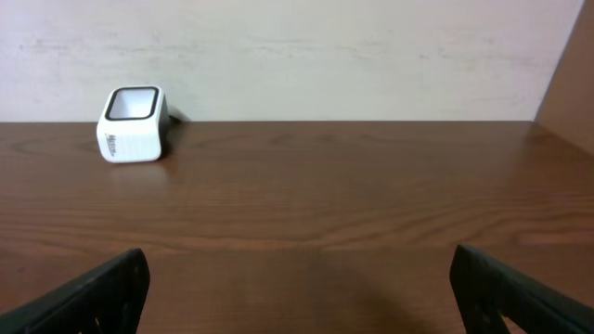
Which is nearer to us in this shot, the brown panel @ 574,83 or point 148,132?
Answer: point 148,132
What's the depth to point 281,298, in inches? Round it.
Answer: 11
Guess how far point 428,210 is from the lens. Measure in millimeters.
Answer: 374
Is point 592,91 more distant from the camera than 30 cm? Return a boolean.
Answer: true
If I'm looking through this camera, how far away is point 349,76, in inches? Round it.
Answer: 22
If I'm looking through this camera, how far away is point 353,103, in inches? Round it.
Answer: 23
